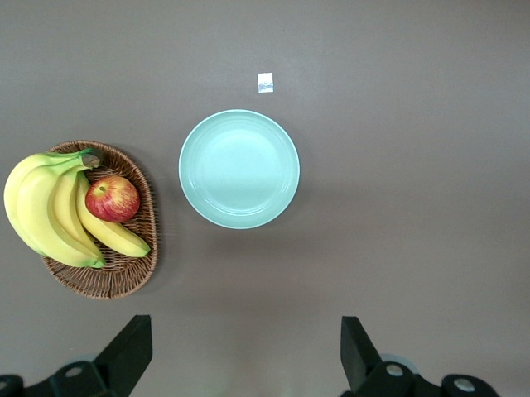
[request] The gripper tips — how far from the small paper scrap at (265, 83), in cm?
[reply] approx 43.4 centimetres
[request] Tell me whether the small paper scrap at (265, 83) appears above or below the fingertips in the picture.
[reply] above
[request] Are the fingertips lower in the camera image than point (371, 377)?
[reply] no
